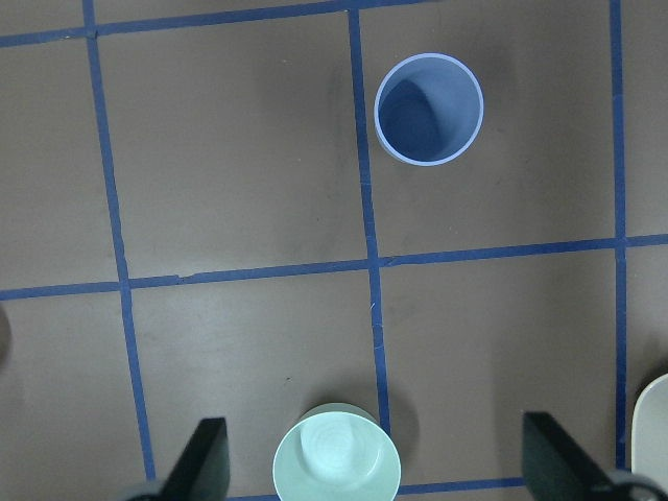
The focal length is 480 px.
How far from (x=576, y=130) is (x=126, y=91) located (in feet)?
1.379

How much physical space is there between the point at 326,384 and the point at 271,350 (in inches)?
2.54

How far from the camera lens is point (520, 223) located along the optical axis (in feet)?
1.509

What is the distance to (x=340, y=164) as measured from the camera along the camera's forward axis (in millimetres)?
455

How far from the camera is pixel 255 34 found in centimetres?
44.0

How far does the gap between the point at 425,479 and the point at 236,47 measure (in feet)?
1.520

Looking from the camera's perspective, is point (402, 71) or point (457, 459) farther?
point (457, 459)

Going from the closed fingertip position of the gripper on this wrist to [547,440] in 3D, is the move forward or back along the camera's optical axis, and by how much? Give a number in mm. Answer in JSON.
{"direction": "back", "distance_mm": 32}

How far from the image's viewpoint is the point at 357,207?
1.510 ft

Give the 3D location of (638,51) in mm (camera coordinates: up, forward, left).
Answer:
(179, 438, -272)

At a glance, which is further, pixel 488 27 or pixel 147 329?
pixel 147 329

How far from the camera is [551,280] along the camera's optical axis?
0.467 metres

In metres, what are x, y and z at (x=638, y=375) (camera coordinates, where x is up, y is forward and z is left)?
(-0.128, 0.478, -0.297)

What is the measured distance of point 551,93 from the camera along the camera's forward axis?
44.4 cm

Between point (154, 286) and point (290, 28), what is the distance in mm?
276

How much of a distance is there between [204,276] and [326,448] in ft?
0.701

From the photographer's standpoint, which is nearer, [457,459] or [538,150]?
[538,150]

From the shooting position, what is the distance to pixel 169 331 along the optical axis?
0.479 meters

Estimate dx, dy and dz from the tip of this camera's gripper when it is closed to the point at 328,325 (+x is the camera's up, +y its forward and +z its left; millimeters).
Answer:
(-17, 316, 23)

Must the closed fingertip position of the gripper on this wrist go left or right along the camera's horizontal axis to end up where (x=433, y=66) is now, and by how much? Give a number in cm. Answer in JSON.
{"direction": "right", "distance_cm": 5.9}

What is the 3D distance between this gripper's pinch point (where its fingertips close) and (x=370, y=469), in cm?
37.1

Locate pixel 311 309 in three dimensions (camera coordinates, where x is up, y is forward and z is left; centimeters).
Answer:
(-6.1, 47.4, 2.8)

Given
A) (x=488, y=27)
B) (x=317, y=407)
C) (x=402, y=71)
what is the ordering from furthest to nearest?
(x=317, y=407) → (x=488, y=27) → (x=402, y=71)

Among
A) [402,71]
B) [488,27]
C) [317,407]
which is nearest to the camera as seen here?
[402,71]

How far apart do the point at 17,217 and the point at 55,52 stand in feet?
0.528

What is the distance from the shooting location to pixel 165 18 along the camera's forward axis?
1.441 ft

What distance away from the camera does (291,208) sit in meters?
0.461
